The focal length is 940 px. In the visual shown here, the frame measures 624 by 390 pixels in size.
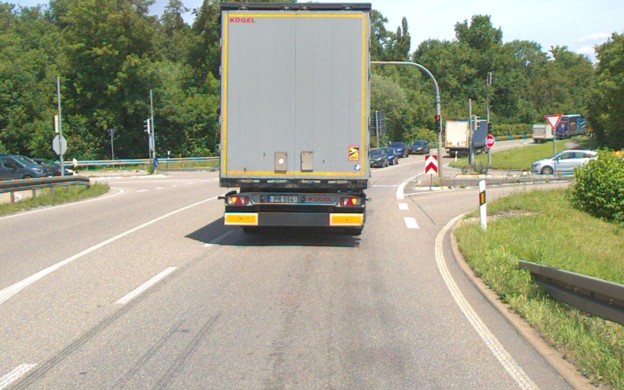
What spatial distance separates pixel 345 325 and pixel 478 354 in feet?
5.50

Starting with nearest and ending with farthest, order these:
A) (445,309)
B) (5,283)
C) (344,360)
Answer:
(344,360), (445,309), (5,283)

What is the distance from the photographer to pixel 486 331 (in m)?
8.42

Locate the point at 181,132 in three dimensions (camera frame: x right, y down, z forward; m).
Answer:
(-11.01, -5.01, 79.17)

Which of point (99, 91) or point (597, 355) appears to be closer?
point (597, 355)

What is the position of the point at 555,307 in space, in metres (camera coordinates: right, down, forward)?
(2.35, 1.03, 9.11)

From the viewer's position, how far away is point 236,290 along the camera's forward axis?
36.6ft

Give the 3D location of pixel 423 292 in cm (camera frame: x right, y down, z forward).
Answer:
(128, 106, 1082)

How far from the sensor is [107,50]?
2864 inches

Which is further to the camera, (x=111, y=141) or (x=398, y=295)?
(x=111, y=141)

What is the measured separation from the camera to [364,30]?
15.2m

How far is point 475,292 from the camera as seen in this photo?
426 inches

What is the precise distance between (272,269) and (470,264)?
9.26 ft

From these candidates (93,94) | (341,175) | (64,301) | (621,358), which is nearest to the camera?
(621,358)

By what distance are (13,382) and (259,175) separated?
9265 millimetres

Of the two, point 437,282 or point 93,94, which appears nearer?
point 437,282

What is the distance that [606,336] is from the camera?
7.25m

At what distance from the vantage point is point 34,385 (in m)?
6.46

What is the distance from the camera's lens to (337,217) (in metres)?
15.8

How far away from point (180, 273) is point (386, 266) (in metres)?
2.96

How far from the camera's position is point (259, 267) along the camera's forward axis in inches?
518

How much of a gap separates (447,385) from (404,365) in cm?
59

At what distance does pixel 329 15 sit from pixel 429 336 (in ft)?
27.5
